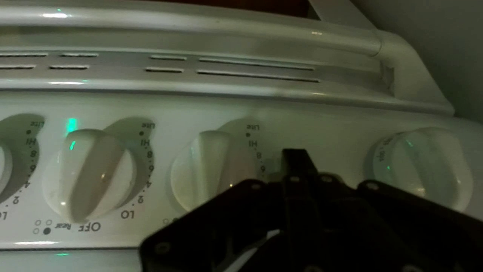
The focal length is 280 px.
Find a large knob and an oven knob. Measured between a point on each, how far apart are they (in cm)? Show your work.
Large knob: pixel (420, 164), depth ~ 16.5 cm
Oven knob: pixel (213, 163), depth ~ 15.1 cm
Gap in the image plane ~ 12.1 cm
Depth gap = 16.5 - 15.1 = 1.4 cm
Straight-line distance = sqrt(gap in the image plane**2 + depth gap**2) = sqrt(12.1**2 + 1.4**2) = 12.2 cm
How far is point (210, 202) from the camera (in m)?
0.11
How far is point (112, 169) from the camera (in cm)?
15.7
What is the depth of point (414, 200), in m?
0.11
